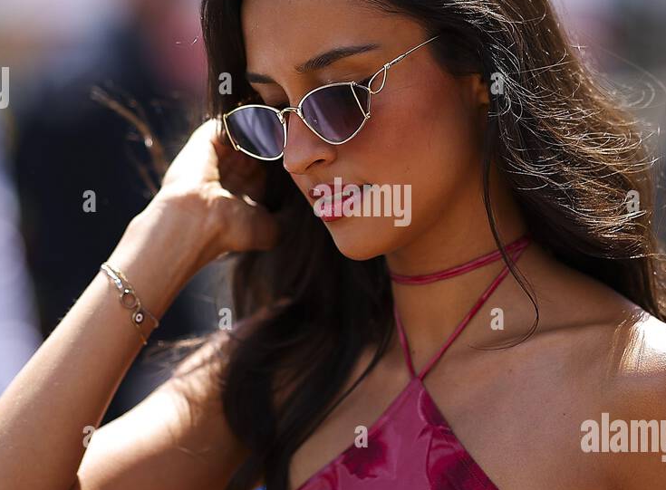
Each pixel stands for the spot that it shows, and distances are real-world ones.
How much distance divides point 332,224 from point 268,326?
1.43ft

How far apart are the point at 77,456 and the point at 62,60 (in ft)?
11.8

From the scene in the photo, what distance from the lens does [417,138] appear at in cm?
195

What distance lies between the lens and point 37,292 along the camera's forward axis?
4427 mm

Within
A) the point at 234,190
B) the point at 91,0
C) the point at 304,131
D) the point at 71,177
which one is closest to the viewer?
the point at 304,131

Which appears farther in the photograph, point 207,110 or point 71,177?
point 71,177

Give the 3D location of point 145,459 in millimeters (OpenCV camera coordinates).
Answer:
(-340, 390, 2167)

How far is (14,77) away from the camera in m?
5.54

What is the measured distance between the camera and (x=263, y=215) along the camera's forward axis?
2.32m

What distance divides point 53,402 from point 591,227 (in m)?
0.96

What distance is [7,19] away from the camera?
5.72 meters

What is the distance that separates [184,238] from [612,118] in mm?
821

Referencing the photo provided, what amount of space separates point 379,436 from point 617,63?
3.65m

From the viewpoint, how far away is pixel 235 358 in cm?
230

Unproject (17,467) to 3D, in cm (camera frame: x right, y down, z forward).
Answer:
(-53, 38, 202)

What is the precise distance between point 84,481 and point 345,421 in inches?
18.5

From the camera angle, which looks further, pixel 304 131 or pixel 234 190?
pixel 234 190

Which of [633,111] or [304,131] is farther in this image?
[633,111]

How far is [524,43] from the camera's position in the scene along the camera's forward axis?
6.61 feet

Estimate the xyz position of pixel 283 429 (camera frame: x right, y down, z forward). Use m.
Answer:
(-0.09, 0.34, 2.18)

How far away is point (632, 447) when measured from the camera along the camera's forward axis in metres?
1.76

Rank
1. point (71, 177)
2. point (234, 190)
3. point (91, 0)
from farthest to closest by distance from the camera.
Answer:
point (91, 0), point (71, 177), point (234, 190)

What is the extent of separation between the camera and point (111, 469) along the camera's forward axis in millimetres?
2140
